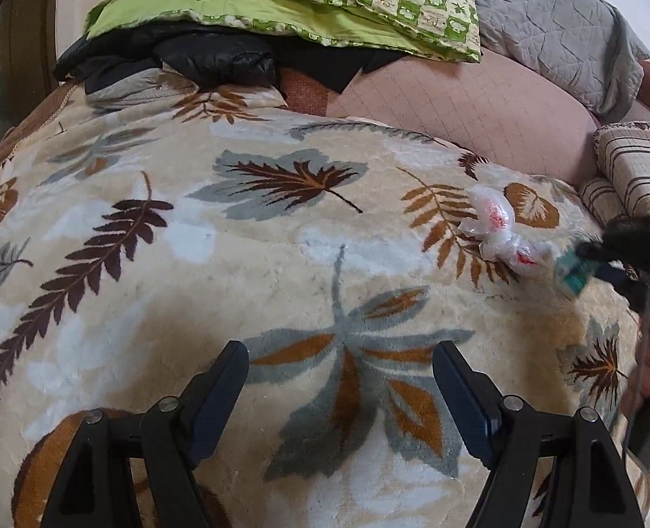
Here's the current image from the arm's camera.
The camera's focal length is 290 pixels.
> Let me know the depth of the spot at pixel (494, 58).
14.6in
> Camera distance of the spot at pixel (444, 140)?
16.6in
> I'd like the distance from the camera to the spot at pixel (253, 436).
4.8in
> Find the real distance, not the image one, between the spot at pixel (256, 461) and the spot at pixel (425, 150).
15.8in
